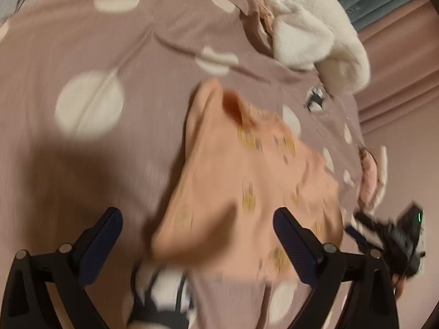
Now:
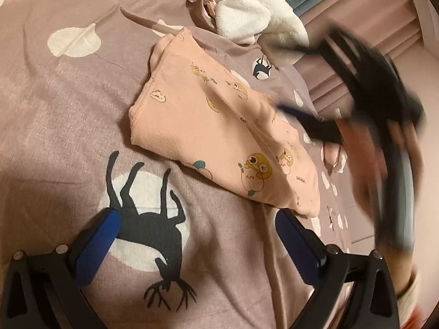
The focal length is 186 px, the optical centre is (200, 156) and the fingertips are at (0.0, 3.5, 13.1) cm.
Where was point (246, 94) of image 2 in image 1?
[293, 152]
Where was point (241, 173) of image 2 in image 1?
[258, 270]
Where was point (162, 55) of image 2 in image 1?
[201, 122]
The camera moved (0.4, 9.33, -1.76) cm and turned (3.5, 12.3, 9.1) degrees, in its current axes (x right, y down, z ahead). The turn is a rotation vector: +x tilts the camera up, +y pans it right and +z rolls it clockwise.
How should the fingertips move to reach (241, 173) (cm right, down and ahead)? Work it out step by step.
Same point in image 1: (258, 270)
Lens distortion: too large to triangulate
Estimated depth: about 16.7 cm
Right of the camera = (x - centre x) * depth / focal length = (241 - 200) * 16.7 / 186 = 3.7 cm
Down from the camera = (y - centre y) * depth / focal length = (173 - 156) * 16.7 / 186 = 1.5 cm
Offset = (right, down, depth) - fingertips = (3.7, 1.5, 16.7) - (0.0, 3.5, 13.1) = (3.7, -2.0, 3.6) cm
Between the fingers? no
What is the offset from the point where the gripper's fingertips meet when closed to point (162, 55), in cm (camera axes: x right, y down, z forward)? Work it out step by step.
Same point in image 1: (201, 122)
Lens distortion: too large to triangulate
Estimated depth: about 17.5 cm
Right of the camera: about -4.0 cm
Down from the camera: about -10.9 cm
Offset = (right, down, depth) - fingertips = (-4.0, -10.9, 17.5) - (0.0, 3.5, 13.1) = (-4.0, -14.4, 4.4) cm
Between the fingers? no
